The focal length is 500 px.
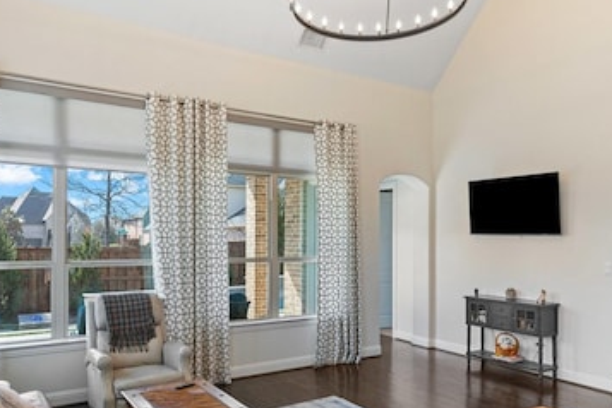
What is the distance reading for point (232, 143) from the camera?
562 cm

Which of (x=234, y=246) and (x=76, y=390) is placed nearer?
(x=76, y=390)

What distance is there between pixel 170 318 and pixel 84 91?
7.36ft

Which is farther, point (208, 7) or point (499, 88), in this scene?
point (499, 88)

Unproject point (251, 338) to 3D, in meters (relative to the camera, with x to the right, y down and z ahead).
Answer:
(-0.61, 1.50, 5.49)

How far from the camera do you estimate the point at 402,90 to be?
6.63 metres

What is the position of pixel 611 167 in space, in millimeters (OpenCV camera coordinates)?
(2915, -341, 4823)

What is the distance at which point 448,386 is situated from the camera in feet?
16.3

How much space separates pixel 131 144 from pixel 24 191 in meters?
1.05

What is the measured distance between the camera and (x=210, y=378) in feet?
16.2

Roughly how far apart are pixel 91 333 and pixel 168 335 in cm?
74

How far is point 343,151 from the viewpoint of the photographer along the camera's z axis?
6018 mm

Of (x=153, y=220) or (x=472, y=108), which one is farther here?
(x=472, y=108)

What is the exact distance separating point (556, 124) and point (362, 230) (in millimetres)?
2415

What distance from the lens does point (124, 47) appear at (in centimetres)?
482

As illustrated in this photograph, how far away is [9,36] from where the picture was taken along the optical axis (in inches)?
169

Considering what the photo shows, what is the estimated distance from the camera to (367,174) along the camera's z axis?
20.6ft

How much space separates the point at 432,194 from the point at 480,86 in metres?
1.49

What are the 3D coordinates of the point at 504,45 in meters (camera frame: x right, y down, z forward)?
(2.30, -1.82, 5.90)

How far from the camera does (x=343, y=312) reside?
5.90m

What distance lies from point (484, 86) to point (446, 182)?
1.26 metres
